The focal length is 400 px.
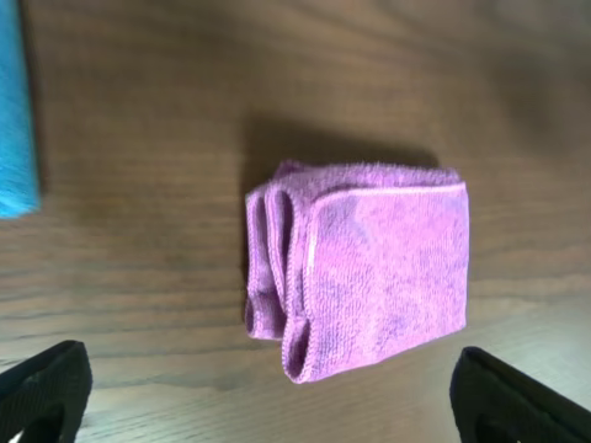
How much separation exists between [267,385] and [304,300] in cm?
6.9

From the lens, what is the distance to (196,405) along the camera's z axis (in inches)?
8.61

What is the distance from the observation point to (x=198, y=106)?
0.22 meters

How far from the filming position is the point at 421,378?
11.48 inches

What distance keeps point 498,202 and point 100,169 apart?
11.51 inches

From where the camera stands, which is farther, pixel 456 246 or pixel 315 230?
pixel 456 246

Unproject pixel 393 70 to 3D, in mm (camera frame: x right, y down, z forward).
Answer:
(68, -105, 284)

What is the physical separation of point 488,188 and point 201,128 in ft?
0.76

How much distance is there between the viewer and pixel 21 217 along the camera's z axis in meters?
0.18

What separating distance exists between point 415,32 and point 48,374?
30.6 centimetres

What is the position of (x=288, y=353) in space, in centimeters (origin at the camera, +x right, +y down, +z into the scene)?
(-0.4, 6.9, 20.9)

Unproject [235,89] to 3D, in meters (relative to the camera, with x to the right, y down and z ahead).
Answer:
(-0.035, -0.077, 0.232)

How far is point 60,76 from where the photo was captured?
0.625 feet

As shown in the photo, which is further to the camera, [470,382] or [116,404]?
[116,404]

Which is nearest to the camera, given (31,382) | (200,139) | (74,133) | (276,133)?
(31,382)

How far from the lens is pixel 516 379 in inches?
3.05

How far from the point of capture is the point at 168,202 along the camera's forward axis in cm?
21.3

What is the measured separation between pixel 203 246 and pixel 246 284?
1.35 inches

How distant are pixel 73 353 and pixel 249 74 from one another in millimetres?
192

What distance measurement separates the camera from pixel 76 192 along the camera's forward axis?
193mm

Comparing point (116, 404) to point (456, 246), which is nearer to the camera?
point (116, 404)

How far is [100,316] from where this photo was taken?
0.646 ft

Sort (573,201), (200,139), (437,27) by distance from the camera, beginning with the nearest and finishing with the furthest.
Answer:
1. (200,139)
2. (437,27)
3. (573,201)
